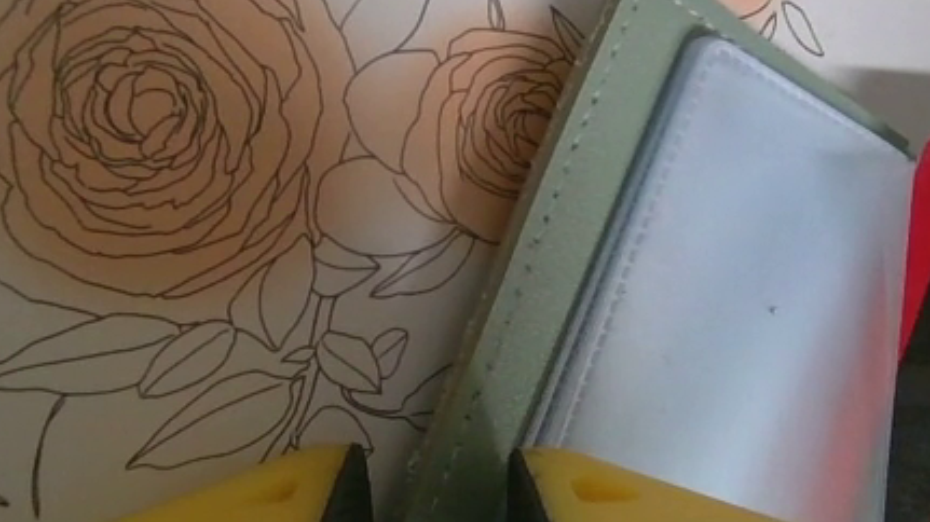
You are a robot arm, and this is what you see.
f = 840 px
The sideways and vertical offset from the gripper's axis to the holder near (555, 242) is 1 cm to the right and 2 cm up.
